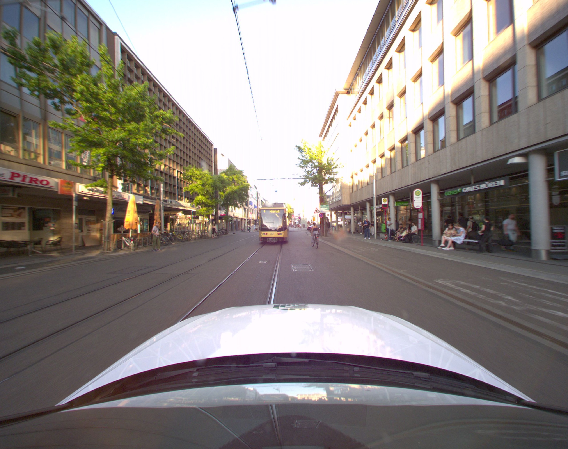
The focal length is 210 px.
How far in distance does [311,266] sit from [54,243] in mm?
16572

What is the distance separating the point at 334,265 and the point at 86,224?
60.3ft

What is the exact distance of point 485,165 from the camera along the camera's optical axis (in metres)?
9.57

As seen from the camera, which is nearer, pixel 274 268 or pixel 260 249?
pixel 274 268

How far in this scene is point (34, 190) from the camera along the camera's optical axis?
10.4 meters

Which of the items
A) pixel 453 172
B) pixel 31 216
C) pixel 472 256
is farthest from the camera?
pixel 31 216

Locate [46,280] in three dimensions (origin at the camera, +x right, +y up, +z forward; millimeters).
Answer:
(-7267, -1692, 6393)

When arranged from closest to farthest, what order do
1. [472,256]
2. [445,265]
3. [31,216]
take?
[445,265] → [472,256] → [31,216]

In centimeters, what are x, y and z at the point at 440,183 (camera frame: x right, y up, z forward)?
(994, 256, 1382)

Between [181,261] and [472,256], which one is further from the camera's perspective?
[181,261]

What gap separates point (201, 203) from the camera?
26.0m

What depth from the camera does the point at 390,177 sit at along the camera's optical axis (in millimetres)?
17137

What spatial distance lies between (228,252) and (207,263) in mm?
3695

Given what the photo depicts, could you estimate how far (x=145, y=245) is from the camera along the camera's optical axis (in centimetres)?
1637

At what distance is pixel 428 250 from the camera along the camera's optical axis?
10.2 m

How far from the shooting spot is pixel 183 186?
1180 inches

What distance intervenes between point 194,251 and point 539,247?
623 inches

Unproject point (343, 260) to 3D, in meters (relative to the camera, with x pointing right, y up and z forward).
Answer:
(2.42, -1.57, 9.17)

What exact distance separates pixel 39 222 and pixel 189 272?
13585 millimetres

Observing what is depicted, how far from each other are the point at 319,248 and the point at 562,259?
10018 mm

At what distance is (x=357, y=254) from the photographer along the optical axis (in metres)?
11.0

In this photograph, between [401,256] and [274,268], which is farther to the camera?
[401,256]

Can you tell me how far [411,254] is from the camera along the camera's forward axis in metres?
10.0
